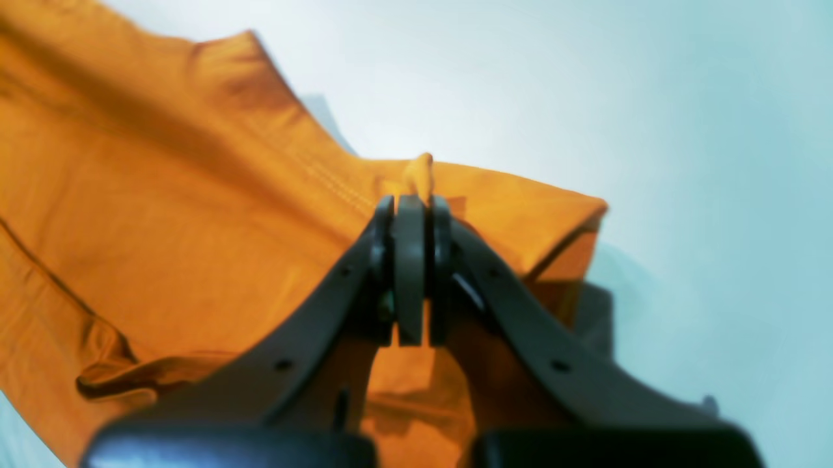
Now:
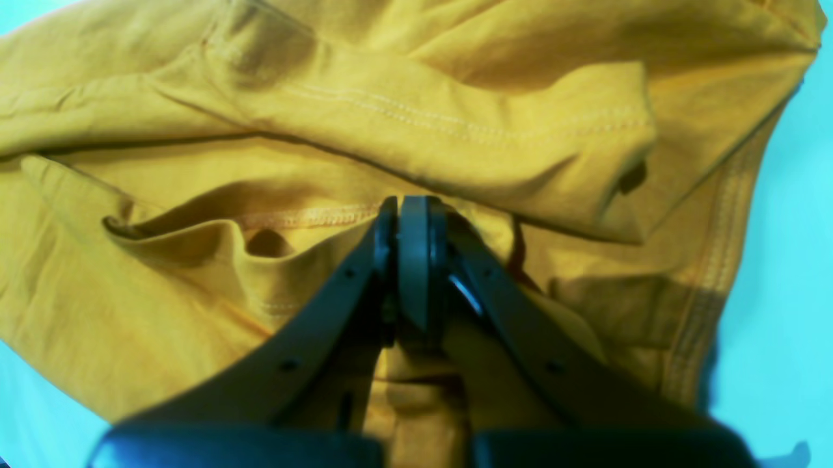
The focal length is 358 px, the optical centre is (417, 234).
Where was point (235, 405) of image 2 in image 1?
on the gripper
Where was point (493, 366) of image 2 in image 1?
on the gripper
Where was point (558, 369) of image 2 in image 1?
on the gripper
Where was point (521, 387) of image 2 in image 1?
on the gripper
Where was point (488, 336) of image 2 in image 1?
on the gripper
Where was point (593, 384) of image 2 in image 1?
on the gripper
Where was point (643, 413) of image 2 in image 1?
on the gripper
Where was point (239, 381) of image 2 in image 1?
on the gripper
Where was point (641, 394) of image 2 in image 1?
on the gripper
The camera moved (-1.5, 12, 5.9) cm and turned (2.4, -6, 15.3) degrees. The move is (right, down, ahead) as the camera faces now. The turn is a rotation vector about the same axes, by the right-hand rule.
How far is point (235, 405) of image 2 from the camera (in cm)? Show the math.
Match in image 1: it moves with the camera, so can't triangulate
Estimated depth: about 4.8 cm
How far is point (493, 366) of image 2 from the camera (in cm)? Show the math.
Match in image 1: it moves with the camera, so can't triangulate
Estimated depth: about 6.7 cm
